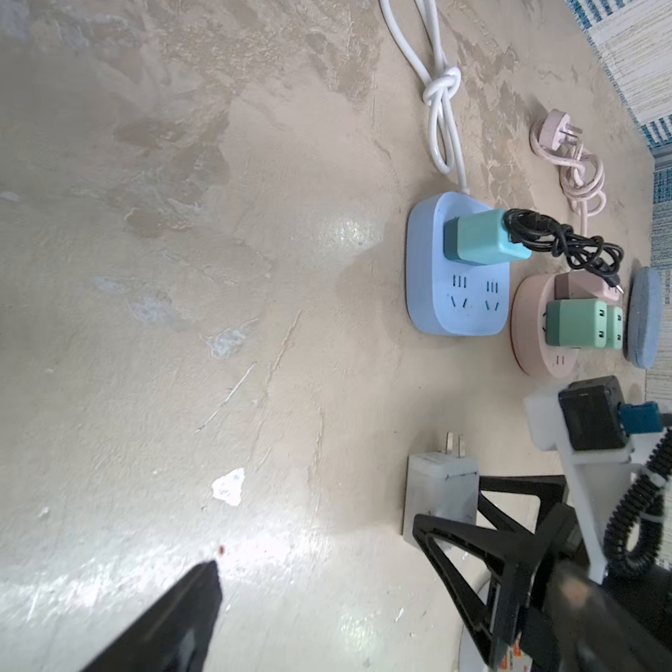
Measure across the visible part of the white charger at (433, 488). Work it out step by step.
Real size ≈ 5.5 cm
Endpoints: (406, 486), (478, 492)
Size in pixels = √((478 - 406)² + (492 - 486)²) = 72 px
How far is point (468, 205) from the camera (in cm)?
28.0
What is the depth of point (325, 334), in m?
0.233
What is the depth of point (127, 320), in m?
0.167
